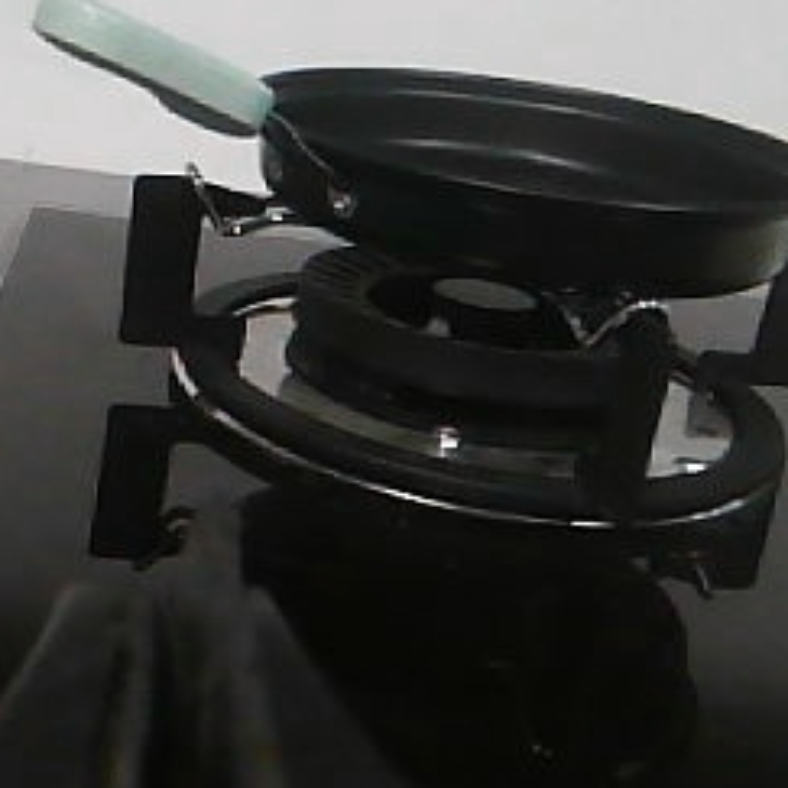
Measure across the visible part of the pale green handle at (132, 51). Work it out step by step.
True span ≈ 6.0 cm
Opposite edges: (38, 4), (265, 117)
Apparent span = √((265 − 38)² + (117 − 4)²) = 254 px
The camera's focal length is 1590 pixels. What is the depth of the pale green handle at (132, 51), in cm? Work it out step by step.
Distance from the camera = focal length × true span / apparent span = 1590 × 6.0 / 254 = 37.6 cm
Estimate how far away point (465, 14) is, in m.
0.71
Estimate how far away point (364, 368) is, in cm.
43.0
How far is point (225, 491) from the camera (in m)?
0.40
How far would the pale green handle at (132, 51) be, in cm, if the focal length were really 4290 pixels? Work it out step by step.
Distance from the camera = focal length × true span / apparent span = 4290 × 6.0 / 254 = 101.3 cm
